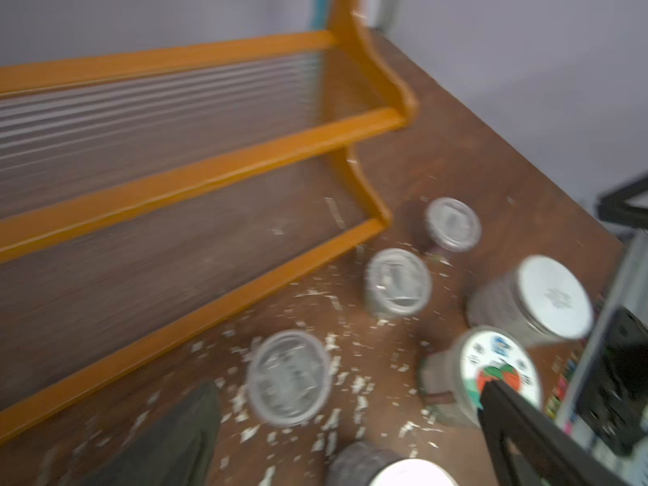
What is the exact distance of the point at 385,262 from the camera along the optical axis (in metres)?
0.298

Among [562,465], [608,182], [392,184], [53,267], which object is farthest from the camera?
[608,182]

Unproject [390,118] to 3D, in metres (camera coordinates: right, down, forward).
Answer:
(0.065, -0.113, 0.258)

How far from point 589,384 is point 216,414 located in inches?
17.54

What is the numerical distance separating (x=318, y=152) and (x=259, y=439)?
252 mm

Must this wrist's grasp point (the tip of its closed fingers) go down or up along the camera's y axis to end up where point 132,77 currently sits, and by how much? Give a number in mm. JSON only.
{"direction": "up", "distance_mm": 176}

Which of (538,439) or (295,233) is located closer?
(538,439)

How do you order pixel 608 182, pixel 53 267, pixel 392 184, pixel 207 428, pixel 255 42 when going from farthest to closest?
pixel 608 182 > pixel 392 184 > pixel 53 267 > pixel 255 42 > pixel 207 428

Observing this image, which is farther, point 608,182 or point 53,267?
point 608,182

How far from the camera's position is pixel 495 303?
0.986 ft

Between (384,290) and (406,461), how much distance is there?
5.41 inches

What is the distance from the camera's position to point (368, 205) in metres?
0.374

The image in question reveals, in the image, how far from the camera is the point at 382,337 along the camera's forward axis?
1.057 feet

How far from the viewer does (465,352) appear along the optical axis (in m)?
0.236

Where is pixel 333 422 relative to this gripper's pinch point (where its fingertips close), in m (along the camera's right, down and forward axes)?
(0.003, 0.120, 0.181)

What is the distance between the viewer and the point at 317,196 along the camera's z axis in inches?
15.72

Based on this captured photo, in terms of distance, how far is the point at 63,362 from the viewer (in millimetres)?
268

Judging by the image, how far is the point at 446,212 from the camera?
0.346 metres

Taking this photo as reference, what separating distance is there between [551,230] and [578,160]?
180mm

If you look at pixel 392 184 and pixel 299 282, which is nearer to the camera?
pixel 299 282

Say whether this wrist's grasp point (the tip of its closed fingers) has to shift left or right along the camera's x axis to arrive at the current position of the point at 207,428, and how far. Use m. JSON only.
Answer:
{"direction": "left", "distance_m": 0.047}

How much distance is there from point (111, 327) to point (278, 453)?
0.200 metres

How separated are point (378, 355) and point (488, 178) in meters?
0.377

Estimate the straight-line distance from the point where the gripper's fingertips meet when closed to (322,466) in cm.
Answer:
22.0

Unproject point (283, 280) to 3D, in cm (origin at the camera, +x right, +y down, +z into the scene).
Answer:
(-4.4, 3.9, 31.2)

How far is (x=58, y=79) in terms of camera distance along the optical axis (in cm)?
21.8

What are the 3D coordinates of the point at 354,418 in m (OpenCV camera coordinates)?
(0.033, 0.169, 0.280)
